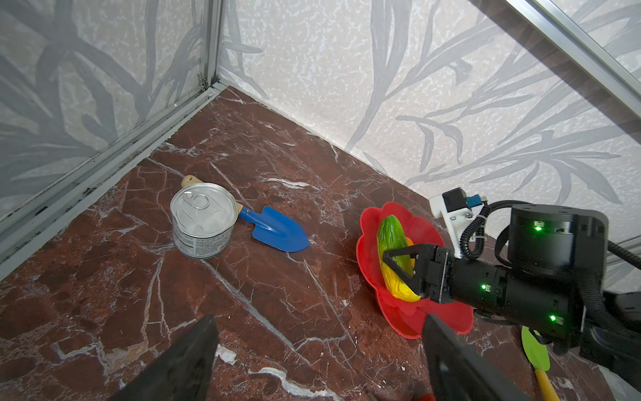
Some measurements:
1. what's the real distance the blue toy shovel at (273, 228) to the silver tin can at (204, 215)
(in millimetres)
116 mm
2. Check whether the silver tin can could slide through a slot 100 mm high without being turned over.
Yes
